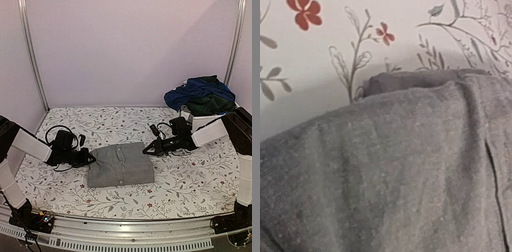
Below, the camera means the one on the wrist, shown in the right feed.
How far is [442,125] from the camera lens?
0.438 feet

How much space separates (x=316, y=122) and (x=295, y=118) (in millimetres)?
10

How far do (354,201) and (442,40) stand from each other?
0.421 feet

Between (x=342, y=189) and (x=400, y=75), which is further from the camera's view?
(x=400, y=75)

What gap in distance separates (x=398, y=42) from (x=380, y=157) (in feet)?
0.229

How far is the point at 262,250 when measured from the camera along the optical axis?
73 millimetres

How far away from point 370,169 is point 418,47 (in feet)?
0.287

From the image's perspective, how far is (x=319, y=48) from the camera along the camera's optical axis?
110mm

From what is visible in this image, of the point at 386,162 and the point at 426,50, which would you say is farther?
the point at 426,50

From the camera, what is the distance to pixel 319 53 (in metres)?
0.110

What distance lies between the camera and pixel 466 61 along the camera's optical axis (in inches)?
8.15

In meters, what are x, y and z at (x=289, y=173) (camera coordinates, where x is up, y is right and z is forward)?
(-0.013, -0.027, 0.079)

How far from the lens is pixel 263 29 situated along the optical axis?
0.093 meters

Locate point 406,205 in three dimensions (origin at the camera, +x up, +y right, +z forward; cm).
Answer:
(-2.9, 0.8, 10.8)

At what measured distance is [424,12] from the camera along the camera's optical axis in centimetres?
17.4

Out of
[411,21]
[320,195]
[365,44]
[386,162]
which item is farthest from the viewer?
[411,21]

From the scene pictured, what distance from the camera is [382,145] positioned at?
10.6 cm

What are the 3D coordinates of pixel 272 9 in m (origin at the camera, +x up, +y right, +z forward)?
(0.043, -0.039, 0.097)

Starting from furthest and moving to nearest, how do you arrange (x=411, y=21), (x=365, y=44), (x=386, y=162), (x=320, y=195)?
(x=411, y=21), (x=365, y=44), (x=386, y=162), (x=320, y=195)

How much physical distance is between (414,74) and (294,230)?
9.3 centimetres

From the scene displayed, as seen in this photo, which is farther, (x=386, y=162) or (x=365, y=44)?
(x=365, y=44)

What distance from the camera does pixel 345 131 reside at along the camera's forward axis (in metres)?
0.096

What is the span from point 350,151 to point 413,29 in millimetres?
95
